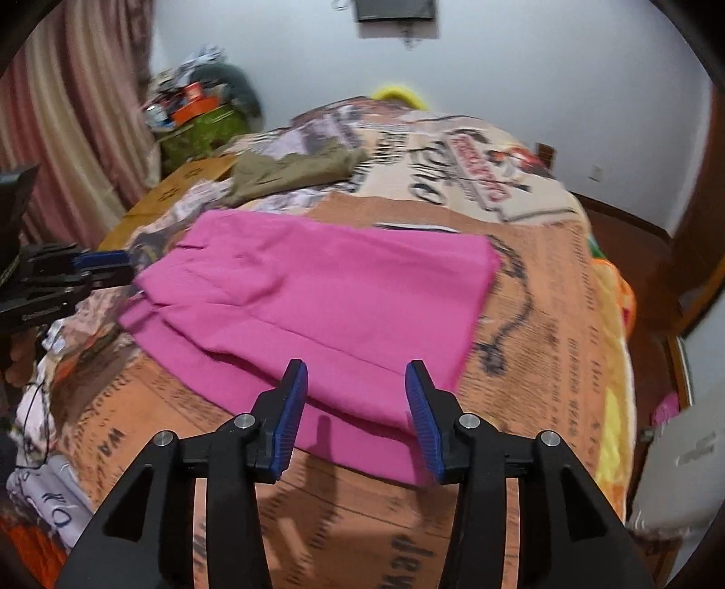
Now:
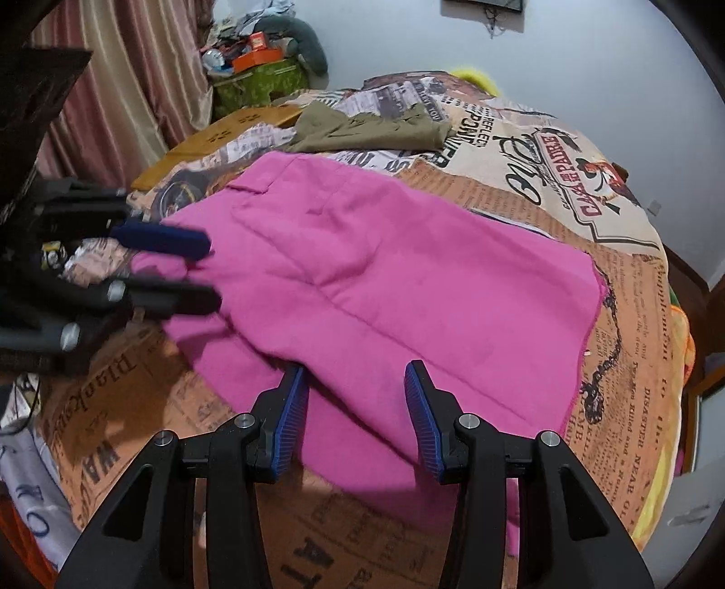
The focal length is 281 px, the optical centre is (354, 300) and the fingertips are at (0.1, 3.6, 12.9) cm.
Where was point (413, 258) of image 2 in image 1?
[314, 275]
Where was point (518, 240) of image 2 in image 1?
[402, 243]
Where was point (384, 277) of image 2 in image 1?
[291, 292]
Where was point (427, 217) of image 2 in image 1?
[323, 243]
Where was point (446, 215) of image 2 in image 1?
[339, 238]
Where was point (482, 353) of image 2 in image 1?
[364, 335]
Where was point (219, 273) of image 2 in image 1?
[176, 306]
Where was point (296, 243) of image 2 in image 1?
[226, 280]
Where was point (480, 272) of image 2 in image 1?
[369, 274]
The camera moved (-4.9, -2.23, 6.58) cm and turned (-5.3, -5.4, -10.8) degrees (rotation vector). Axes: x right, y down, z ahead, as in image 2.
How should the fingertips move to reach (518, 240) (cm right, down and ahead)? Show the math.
In image 1: (402, 243)
Lens distortion: too large to triangulate
Depth by eye ≈ 19.6 cm
Right of the camera ≈ 13.3 cm
Down from the camera ≈ -4.9 cm
Offset = (right, down, depth) - fingertips = (13.3, -4.9, 19.6) - (0.1, 3.6, 12.9) = (13.2, -8.5, 6.7) cm
If I closed now, would that point be between the fingertips? no
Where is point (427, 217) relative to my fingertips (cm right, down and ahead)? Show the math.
In image 1: (323, 243)
Lens distortion: too large to triangulate
Depth by eye ≈ 20.3 cm
Right of the camera ≈ 5.6 cm
Down from the camera ≈ -6.4 cm
Offset = (right, down, depth) - fingertips = (5.6, -6.4, 20.3) - (0.1, 3.6, 12.9) = (5.5, -10.0, 7.4) cm
If I closed now, would that point be between the fingertips? no
